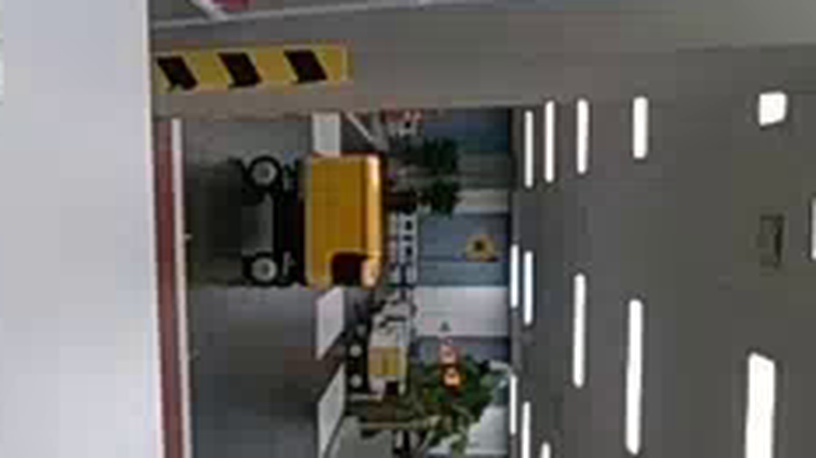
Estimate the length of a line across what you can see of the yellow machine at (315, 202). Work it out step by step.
True span ≈ 69.6 cm
Opposite edges: (315, 159), (315, 284)
Apparent span = 284 - 159 = 125 px
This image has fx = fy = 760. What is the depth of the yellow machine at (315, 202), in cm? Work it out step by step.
Distance = focal length × true span / apparent span = 760 × 69.6 / 125 = 423.2 cm
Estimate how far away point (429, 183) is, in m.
8.859
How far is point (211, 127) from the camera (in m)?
3.625
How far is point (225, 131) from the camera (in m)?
3.904
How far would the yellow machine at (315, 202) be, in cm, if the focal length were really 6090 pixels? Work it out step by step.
Distance = focal length × true span / apparent span = 6090 × 69.6 / 125 = 3390.9 cm
